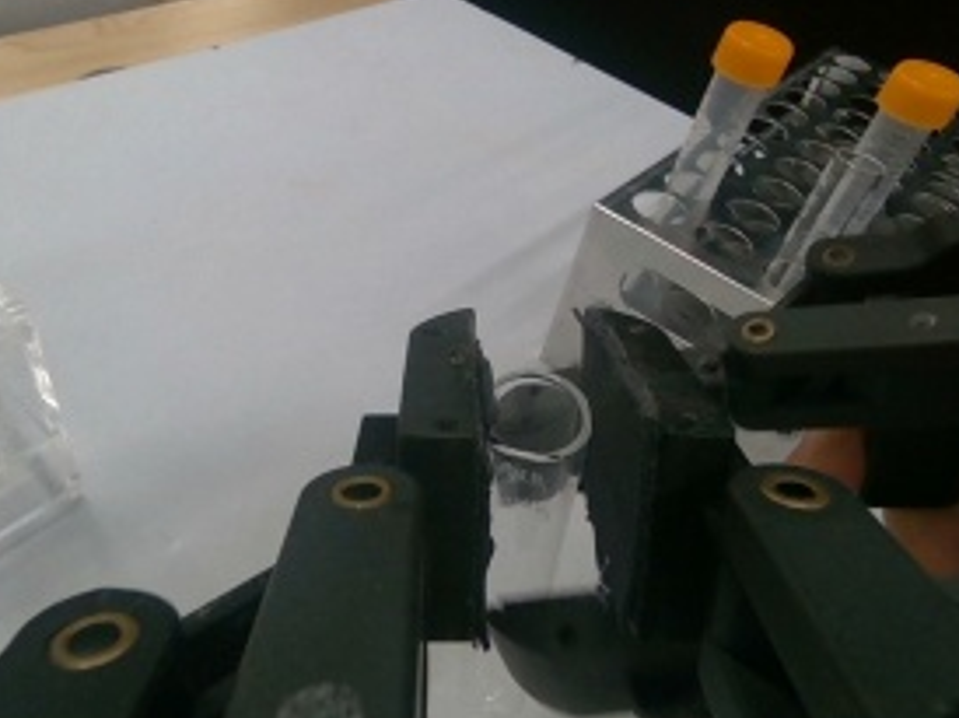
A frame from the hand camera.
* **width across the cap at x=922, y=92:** 0.02 metres
